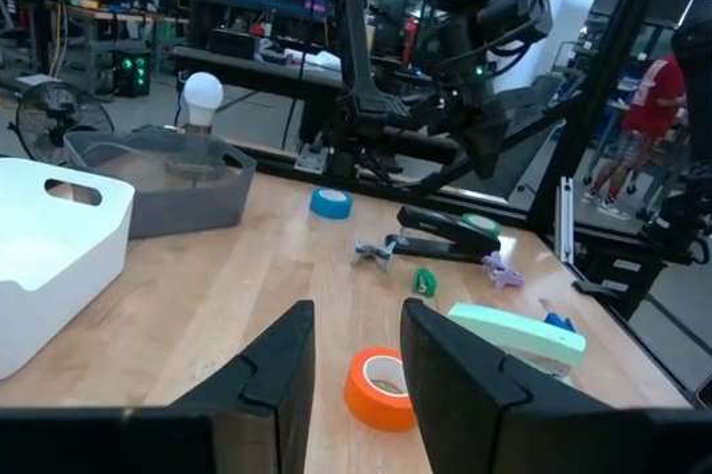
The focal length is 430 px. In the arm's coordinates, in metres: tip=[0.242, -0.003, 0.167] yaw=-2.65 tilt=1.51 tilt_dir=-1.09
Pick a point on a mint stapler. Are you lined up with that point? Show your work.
Mint stapler: pixel (538, 341)
Spot straight below the gripper: below the image
Gap right in the image ≈ 0.206 m
Gap up in the image ≈ 0.205 m
Image right, in the arm's axes = (cos(yaw), sin(yaw)) = (cos(-2.65), sin(-2.65)) = (-0.882, -0.472)
Image up, in the arm's axes = (-sin(yaw), cos(yaw)) = (0.472, -0.882)
Move = gap right · image right + gap up · image up = 0.206 · (-0.882, -0.472) + 0.205 · (0.472, -0.882) = (-0.085, -0.278) m
New position = tip + move = (0.242, -0.003) + (-0.085, -0.278) = (0.157, -0.281) m
Distance to move = √((-0.085)² + (-0.278)²) = 0.291 m
Lined up (within 0.02 m)? 0.291 ≥ 0.02, so no
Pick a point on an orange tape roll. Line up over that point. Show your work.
Orange tape roll: pixel (375, 385)
Spot straight below the gripper: below the image
Gap right in the image ≈ 0.063 m
Gap up in the image ≈ 0.150 m
Image right, in the arm's axes = (cos(yaw), sin(yaw)) = (cos(-2.65), sin(-2.65)) = (-0.882, -0.472)
Image up, in the arm's axes = (-sin(yaw), cos(yaw)) = (0.472, -0.882)
Move = gap right · image right + gap up · image up = 0.063 · (-0.882, -0.472) + 0.150 · (0.472, -0.882) = (0.015, -0.162) m
New position = tip + move = (0.242, -0.003) + (0.015, -0.162) = (0.257, -0.165) m
Distance to move = √(0.015² + (-0.162)²) = 0.163 m
Lined up before the move (within 0.02 m)? 0.163 ≥ 0.02, so no
